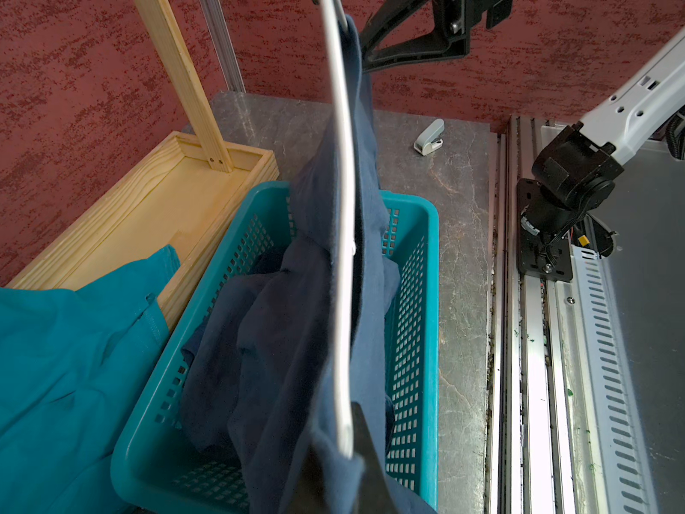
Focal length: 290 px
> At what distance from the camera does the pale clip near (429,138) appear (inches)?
23.0 in
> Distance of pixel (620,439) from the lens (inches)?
12.6 in
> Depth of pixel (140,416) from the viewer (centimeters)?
25.1 cm
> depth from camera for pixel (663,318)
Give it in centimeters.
39.2 cm
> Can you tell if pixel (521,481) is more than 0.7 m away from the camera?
No
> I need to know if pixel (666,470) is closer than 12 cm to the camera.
No
